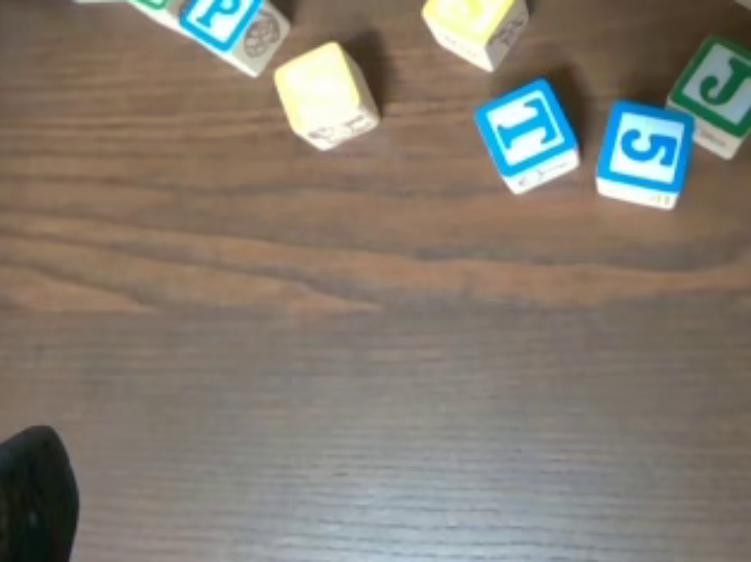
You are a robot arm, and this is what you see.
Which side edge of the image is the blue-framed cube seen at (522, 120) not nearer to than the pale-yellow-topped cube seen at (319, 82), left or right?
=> Left.
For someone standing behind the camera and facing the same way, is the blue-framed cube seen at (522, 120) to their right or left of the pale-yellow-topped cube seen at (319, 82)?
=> Right.
